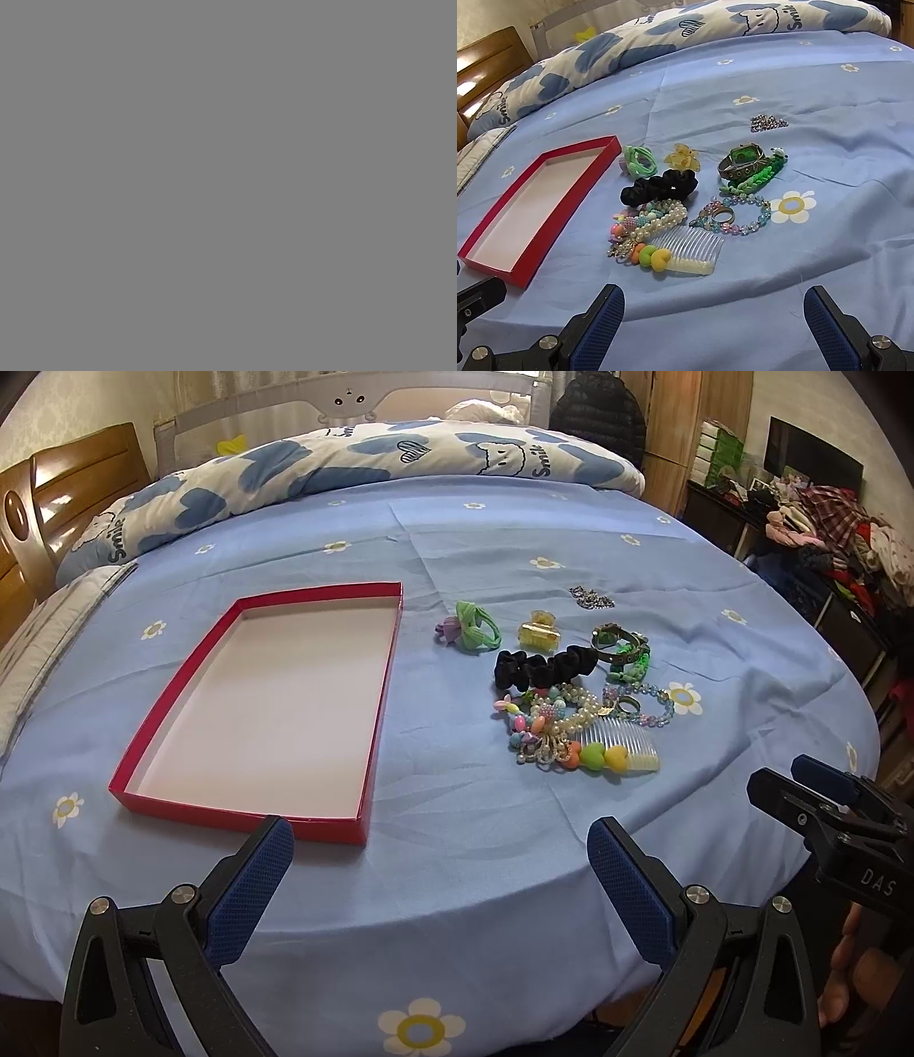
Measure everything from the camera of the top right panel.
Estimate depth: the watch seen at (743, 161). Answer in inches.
12.4 in.
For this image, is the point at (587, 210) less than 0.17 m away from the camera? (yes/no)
No.
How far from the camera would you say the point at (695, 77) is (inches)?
25.5 in.
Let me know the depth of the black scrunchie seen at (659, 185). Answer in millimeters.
276 mm.
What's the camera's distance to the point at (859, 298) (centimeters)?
14.7 cm.
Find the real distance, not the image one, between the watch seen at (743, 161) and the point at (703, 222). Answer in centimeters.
10.2 cm.
